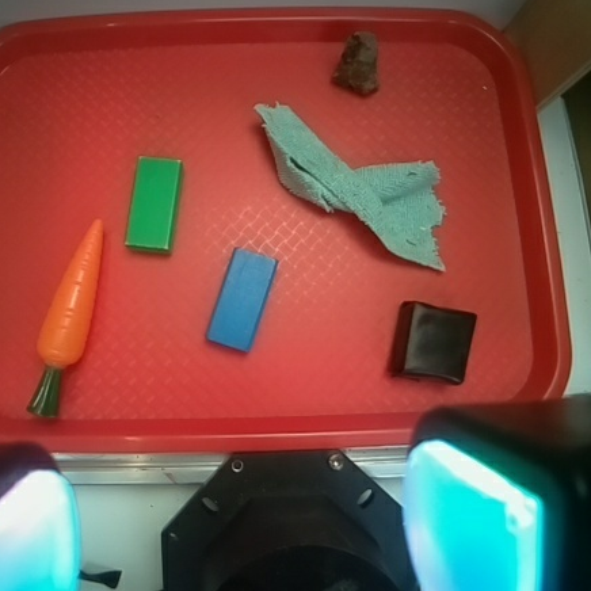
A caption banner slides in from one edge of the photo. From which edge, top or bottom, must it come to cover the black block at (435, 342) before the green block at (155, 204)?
bottom

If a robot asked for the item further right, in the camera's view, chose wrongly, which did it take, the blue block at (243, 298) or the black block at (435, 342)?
the blue block

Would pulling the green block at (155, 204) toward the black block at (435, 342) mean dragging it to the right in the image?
yes

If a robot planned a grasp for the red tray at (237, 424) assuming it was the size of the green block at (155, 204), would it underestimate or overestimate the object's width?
underestimate

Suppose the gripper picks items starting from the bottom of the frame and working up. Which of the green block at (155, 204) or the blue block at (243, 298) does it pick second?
the green block

